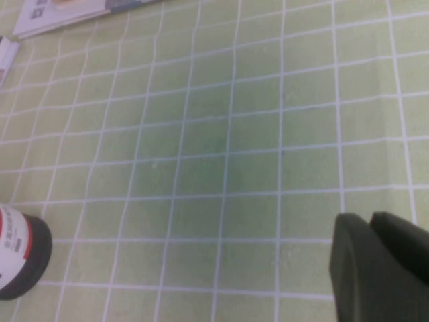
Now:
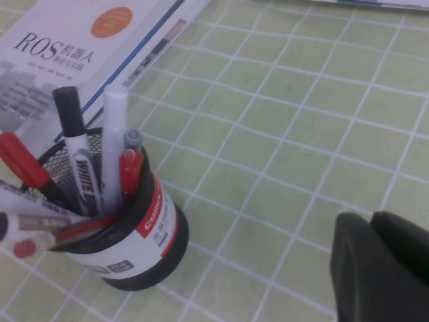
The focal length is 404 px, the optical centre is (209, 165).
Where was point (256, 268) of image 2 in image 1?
[106, 234]
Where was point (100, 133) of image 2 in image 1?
out of view
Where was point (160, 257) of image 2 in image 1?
[24, 260]
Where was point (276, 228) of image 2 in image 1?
[113, 198]
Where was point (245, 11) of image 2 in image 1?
[49, 42]
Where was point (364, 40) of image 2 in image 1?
[141, 32]
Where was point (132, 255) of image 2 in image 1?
out of view
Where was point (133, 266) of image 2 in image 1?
[1, 275]
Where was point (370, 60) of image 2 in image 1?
[148, 46]
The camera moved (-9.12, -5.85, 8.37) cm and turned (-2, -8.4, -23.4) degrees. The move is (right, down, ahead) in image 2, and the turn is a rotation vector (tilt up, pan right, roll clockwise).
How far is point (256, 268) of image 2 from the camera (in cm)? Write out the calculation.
Same point in image 1: (106, 234)
Lens distortion: small
With the camera's turn undone = (106, 234) rotated by (2, 8.4, 23.4) degrees = (151, 185)
Shift in x = 151 - 256 = -105 px
Pixels from centre = 151 - 209 = -58 px
Depth = (focal length * move right - pixels from centre * move ahead) / shift = (404 * (-9.12) - (-58) * 8.37) / (-105) = (-3684.48 - (-485.46)) / (-105) = -3199.02 / (-105) = 30.5 cm
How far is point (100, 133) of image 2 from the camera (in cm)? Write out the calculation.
Same point in image 1: out of view, so can't triangulate
Estimated depth: about 28.7 cm
